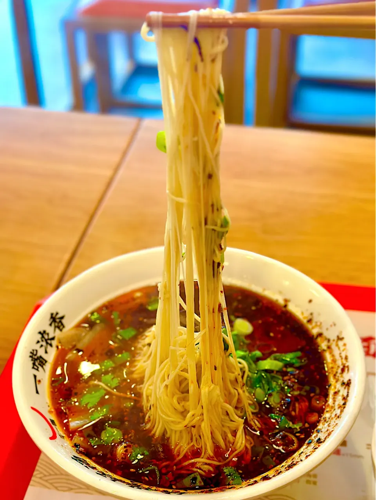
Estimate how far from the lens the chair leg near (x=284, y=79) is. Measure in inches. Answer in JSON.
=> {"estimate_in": 83.2}
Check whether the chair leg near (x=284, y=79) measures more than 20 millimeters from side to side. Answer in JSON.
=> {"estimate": true}
